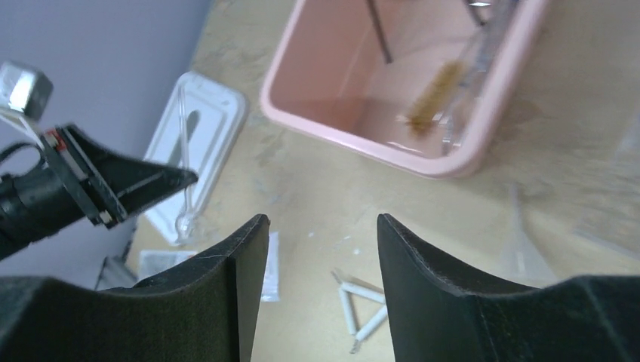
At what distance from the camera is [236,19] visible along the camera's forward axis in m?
0.605

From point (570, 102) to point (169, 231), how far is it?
606 millimetres

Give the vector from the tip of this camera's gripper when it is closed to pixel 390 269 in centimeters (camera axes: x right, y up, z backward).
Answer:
(2.5, -1.5, 3.1)

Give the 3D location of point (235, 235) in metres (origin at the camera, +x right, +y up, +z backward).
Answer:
(-0.031, -0.017, -0.113)

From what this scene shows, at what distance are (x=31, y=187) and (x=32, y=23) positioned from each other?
0.403 meters

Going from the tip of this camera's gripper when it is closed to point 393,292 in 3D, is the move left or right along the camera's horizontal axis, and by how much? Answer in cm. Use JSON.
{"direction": "right", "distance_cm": 2.5}

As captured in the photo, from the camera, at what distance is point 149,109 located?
2.237 ft

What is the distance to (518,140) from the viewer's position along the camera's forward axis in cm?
32.8

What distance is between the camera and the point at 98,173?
29.5 centimetres

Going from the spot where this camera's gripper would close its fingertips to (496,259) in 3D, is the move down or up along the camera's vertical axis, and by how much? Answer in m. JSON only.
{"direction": "down", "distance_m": 0.057}

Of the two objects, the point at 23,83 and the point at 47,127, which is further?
the point at 47,127

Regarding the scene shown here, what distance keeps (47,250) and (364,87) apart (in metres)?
0.658

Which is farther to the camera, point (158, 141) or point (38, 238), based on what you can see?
point (158, 141)

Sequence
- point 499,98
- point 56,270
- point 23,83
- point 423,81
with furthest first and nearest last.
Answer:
point 56,270, point 423,81, point 23,83, point 499,98

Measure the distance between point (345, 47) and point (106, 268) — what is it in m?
0.677

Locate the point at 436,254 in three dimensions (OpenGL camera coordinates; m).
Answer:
(0.033, -0.020, -0.097)

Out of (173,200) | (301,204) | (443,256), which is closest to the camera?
(443,256)

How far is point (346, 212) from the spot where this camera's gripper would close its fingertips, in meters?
0.272

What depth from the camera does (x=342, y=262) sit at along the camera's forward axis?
411mm

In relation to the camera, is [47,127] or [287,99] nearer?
[287,99]

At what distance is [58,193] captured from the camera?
0.283 metres

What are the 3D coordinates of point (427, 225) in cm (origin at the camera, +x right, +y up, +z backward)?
(11.2, -4.4, -36.3)

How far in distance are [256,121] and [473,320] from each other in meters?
0.513

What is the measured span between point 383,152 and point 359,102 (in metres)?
0.195

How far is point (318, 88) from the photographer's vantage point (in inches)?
14.47

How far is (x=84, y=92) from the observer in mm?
584

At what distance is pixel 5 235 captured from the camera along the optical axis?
0.887ft
